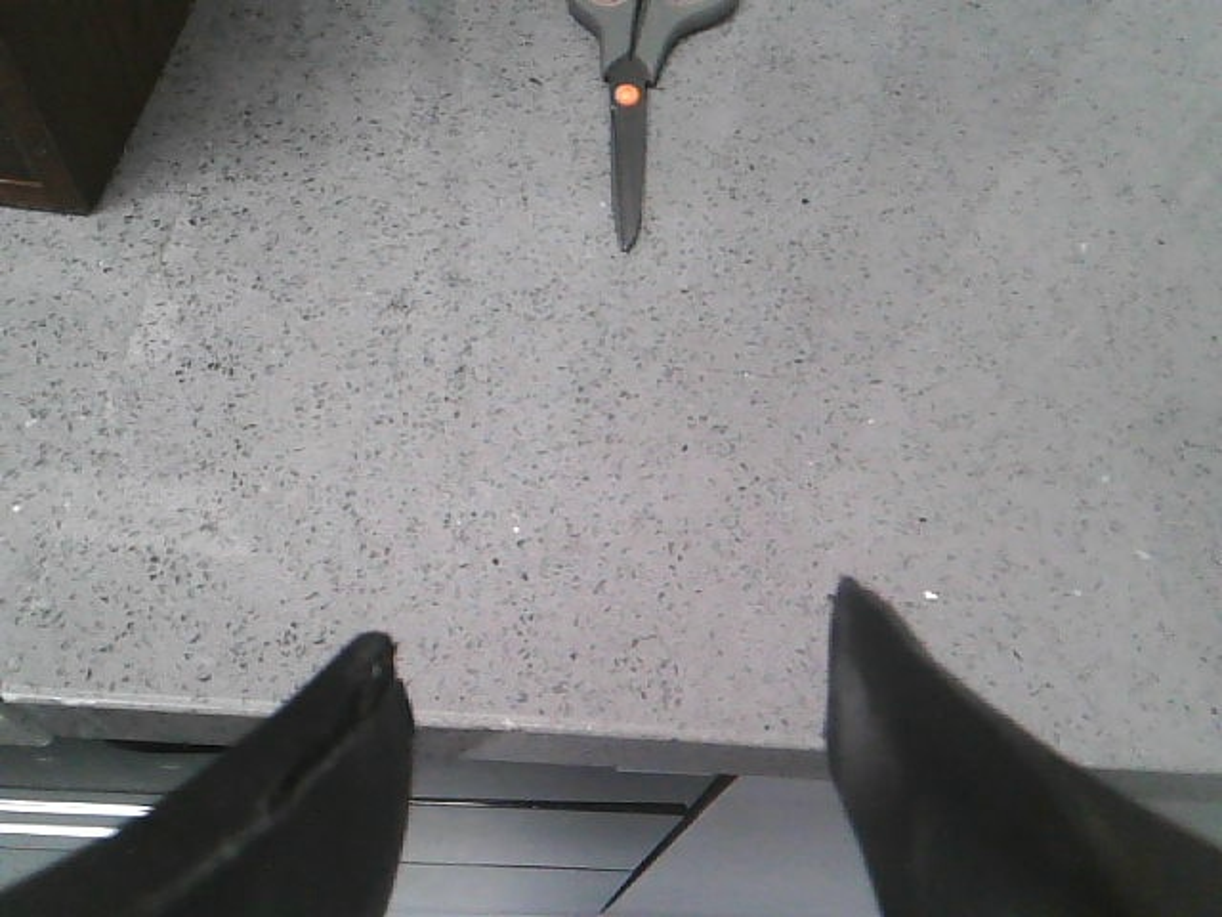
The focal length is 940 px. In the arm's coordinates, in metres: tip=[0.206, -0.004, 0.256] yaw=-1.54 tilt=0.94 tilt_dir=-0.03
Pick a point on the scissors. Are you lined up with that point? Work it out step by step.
Scissors: at (638, 33)
Going straight down, the gripper lands at: (582, 886)
Error right in the picture: about 0.022 m
Error up in the picture: about 0.339 m
Picture right, in the arm's axes = (cos(yaw), sin(yaw)) = (cos(-1.54), sin(-1.54)) = (0.031, -1.000)
Picture up, in the arm's axes = (-sin(yaw), cos(yaw)) = (1.000, 0.031)
Move = error right * picture right + error up * picture up = 0.022 * (0.031, -1.000) + 0.339 * (1.000, 0.031) = (0.340, -0.011) m
New position = tip + move = (0.206, -0.004) + (0.340, -0.011) = (0.546, -0.015) m
Length of the move = sqrt(0.340^2 + (-0.011)^2) = 0.340 m
Lined up (within 0.02 m)? 0.340 >= 0.02, so no
